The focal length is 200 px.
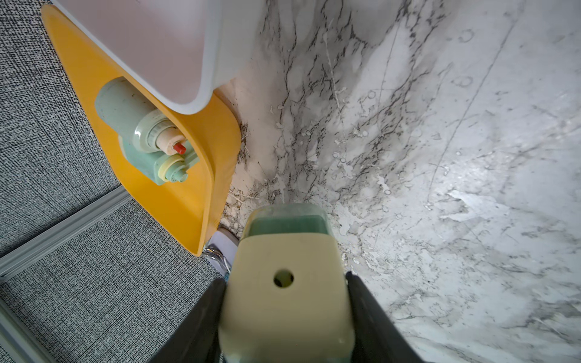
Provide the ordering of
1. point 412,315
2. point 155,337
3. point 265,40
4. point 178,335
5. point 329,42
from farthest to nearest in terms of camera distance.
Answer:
point 155,337, point 412,315, point 265,40, point 329,42, point 178,335

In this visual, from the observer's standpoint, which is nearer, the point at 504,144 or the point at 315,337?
the point at 315,337

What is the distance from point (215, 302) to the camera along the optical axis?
0.267ft

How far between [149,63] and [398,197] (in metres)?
0.243

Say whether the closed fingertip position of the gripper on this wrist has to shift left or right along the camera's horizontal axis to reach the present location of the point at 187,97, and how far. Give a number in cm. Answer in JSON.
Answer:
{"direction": "left", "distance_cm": 7.5}

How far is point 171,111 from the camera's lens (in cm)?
17.4

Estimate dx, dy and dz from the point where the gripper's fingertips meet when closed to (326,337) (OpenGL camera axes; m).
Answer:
(0.015, -0.001, 0.025)

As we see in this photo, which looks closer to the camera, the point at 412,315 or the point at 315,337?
the point at 315,337

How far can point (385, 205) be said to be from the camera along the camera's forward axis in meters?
0.194

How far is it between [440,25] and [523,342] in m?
0.271

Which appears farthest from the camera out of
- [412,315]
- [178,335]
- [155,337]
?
[155,337]

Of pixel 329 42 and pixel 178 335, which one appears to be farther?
pixel 329 42

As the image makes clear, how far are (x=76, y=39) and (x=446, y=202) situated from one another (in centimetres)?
41.6

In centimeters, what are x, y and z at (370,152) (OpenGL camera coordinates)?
(7.5, 1.9, -17.5)

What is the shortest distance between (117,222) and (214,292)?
780 mm

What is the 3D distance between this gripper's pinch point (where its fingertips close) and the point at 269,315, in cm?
2.1

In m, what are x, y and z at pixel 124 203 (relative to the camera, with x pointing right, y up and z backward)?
(-0.541, -0.086, -0.695)

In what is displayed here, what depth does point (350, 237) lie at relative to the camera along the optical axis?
0.809 ft

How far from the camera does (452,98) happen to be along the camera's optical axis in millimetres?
126

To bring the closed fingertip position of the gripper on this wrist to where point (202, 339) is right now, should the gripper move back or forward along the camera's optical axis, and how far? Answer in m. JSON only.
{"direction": "back", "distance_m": 0.027}

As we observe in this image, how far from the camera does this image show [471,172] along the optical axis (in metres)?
0.141

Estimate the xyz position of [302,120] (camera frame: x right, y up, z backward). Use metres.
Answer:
(0.019, 0.050, -0.195)

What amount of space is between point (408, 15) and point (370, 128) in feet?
0.226

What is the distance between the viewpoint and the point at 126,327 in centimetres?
56.6

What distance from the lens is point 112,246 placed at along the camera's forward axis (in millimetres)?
630

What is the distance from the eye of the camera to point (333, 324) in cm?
7.2

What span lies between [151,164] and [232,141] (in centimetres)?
10.6
